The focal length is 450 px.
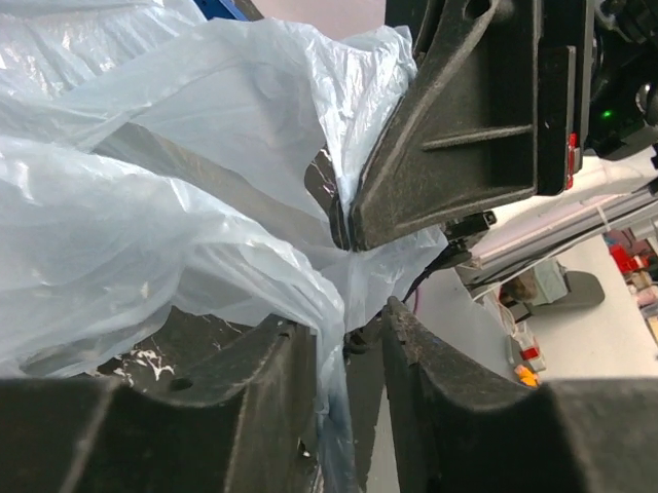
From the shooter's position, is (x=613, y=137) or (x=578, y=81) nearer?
(x=578, y=81)

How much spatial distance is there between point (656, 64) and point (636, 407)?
264mm

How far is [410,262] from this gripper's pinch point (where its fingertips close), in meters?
0.027

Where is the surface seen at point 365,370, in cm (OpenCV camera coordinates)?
(3.6, 12.0, 42.9)

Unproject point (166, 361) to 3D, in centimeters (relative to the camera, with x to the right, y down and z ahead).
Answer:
(-9.9, 7.0, 27.4)

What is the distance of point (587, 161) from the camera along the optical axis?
42.2cm

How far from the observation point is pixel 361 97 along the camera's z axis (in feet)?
0.408

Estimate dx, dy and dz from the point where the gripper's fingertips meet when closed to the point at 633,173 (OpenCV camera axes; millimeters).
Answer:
(299, -92, 275)

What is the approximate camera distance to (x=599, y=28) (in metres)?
0.202

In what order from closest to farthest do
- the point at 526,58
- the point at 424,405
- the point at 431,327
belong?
1. the point at 424,405
2. the point at 526,58
3. the point at 431,327

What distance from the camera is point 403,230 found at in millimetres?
127

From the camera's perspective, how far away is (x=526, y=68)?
146 millimetres

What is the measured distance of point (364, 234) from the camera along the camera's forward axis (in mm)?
118

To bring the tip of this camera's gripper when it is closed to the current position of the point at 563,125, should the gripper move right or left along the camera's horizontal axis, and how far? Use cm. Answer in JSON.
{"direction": "right", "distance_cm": 7.6}

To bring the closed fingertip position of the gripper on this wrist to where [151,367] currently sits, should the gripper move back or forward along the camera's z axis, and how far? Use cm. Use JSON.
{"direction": "forward", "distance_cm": 11.6}

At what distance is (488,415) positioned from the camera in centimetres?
4.1

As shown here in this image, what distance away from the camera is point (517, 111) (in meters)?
0.151

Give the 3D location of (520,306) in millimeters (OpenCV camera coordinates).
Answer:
(1243, 389, 2806)

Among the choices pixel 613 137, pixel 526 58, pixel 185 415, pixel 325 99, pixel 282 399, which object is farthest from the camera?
pixel 613 137

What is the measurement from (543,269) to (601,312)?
488 millimetres

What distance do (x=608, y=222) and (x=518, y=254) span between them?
0.468 feet

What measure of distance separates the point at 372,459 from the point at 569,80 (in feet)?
1.107

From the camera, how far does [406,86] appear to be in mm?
132

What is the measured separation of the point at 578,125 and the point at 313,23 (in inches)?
21.79

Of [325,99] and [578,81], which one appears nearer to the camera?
[325,99]

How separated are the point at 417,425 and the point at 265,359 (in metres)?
0.032

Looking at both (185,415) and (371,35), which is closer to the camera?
(185,415)
